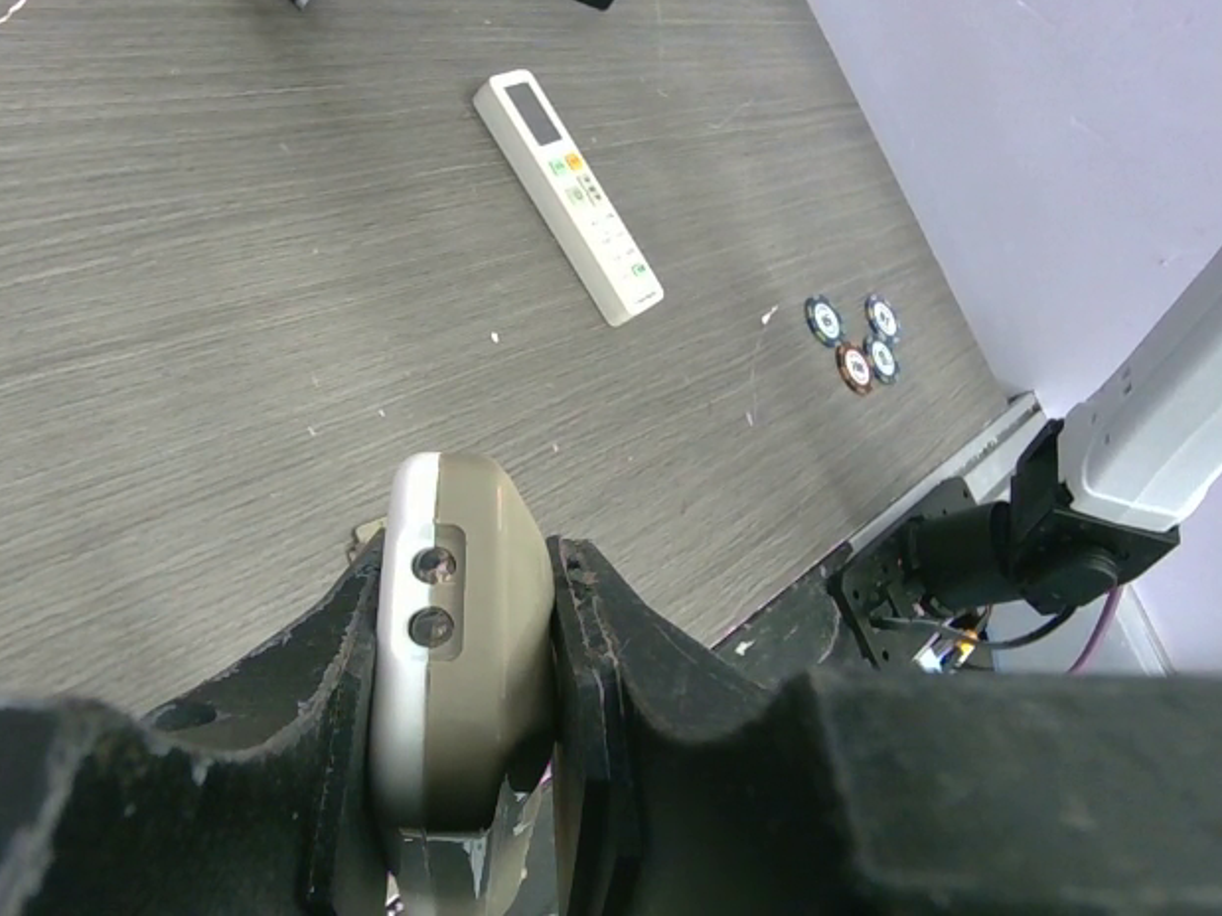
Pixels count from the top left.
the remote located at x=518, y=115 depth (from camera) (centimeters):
45.8
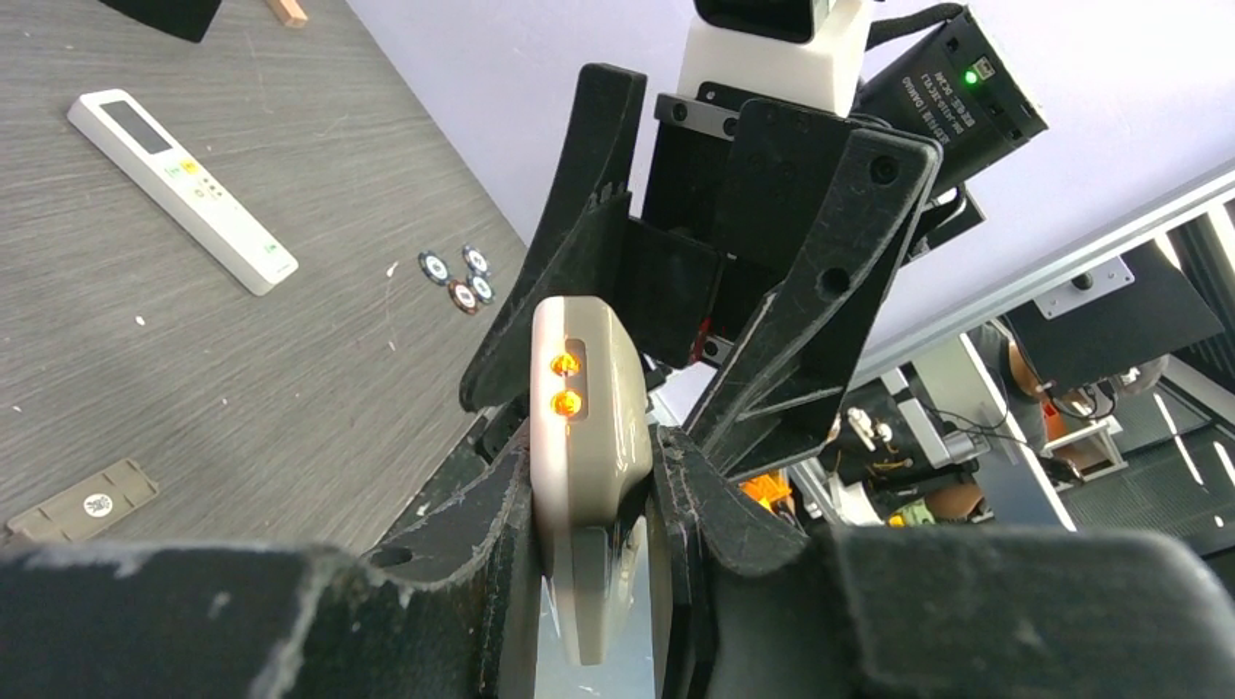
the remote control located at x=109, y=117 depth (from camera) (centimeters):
38.3
